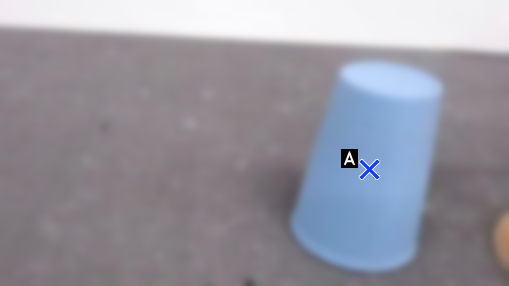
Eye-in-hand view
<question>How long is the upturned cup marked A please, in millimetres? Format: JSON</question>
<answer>{"result_mm": 128}</answer>
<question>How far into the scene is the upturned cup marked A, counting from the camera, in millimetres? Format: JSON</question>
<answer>{"result_mm": 300}</answer>
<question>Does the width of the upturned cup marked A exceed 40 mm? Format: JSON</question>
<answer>{"result": true}</answer>
